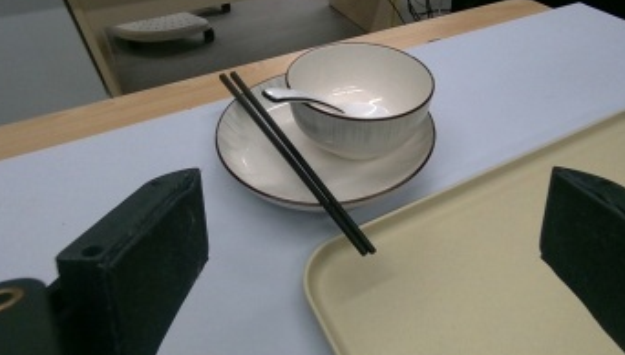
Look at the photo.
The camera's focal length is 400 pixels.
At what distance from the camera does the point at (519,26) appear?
Depth: 51.9 centimetres.
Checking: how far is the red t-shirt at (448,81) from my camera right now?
I don't see any red t-shirt in this image.
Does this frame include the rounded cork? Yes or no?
No.
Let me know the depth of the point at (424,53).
About 47.2 centimetres from the camera.
